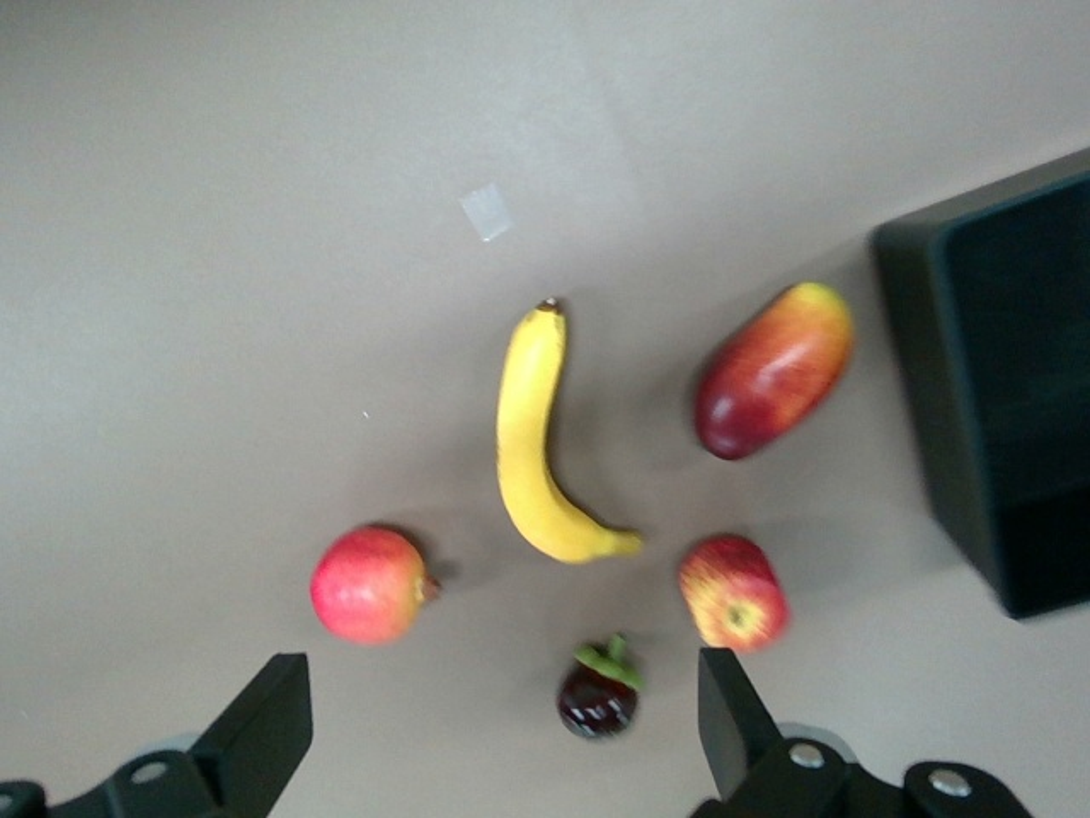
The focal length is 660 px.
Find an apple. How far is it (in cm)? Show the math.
Position in the image: (734, 590)
Edge pixels: (708, 539), (757, 649)
Apparent span = √((757 - 708)² + (649 - 539)²) = 120 px
Physical span ≈ 7.8 cm
Depth = focal length × physical span / apparent span = 660 × 7.8 / 120 = 42.9 cm
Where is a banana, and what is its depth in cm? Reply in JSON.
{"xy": [540, 449], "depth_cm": 43.9}
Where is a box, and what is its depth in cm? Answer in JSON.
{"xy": [1005, 391], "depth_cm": 44.0}
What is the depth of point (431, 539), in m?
0.491
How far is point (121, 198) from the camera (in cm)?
41.8
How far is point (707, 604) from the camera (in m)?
0.431
